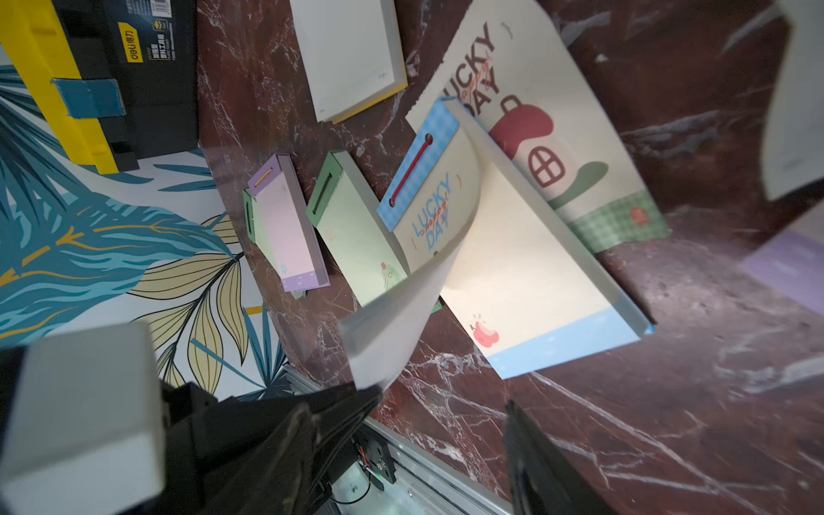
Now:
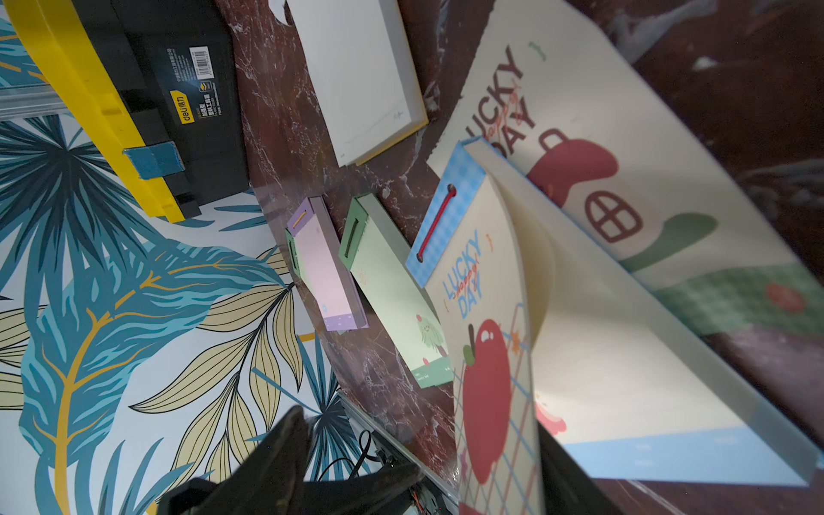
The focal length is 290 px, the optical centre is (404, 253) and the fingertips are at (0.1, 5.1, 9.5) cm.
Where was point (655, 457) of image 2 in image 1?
[556, 346]
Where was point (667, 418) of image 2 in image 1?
[566, 313]
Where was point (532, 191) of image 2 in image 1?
[492, 144]
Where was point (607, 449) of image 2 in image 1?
[526, 348]
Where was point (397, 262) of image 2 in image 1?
[367, 213]
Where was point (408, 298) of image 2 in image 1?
[374, 247]
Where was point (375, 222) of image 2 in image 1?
[349, 176]
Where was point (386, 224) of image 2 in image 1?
[358, 179]
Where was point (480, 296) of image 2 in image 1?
[447, 226]
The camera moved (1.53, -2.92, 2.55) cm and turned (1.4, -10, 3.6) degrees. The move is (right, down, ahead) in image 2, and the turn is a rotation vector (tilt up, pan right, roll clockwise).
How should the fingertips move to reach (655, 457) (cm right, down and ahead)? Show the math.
Match in image 1: (556, 346)
Lens distortion: small
With the camera's turn undone = (556, 346) rotated by (-1.4, 10, -3.6) degrees = (636, 353)
Parallax in y = 353 - 457 = -104 px
Pixels from centre = 353 - 253 = 100 px
Depth = (focal length * move down - pixels from centre * move ahead) / parallax = (290 * (-2.92) - 100 * 2.55) / (-104) = (-846.8 - 255) / (-104) = -1101.8 / (-104) = 10.6 cm
Right of the camera ~ 9.2 cm
Down from the camera ~ 7.0 cm
From the fingertips = (right, down, depth) - fingertips = (9.2, 7.0, 10.6) - (0.1, 5.1, 9.5) = (9.1, 1.9, 1.1) cm
Is that point where the fingertips would close? no
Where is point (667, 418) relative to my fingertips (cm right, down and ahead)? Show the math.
Match in image 1: (566, 313)
Lens distortion: small
With the camera's turn undone = (566, 313) rotated by (-1.4, 10, -3.6) degrees = (646, 315)
Parallax in y = 315 - 418 = -103 px
Pixels from centre = 315 - 253 = 62 px
Depth = (focal length * move down - pixels from centre * move ahead) / parallax = (290 * (-2.92) - 62 * 2.55) / (-103) = (-846.8 - 158.1) / (-103) = -1004.9 / (-103) = 9.8 cm
Right of the camera ~ 8.9 cm
Down from the camera ~ 5.2 cm
From the fingertips = (right, down, depth) - fingertips = (8.9, 5.2, 9.8) - (0.1, 5.1, 9.5) = (8.8, 0.1, 0.3) cm
Is that point where the fingertips would close? no
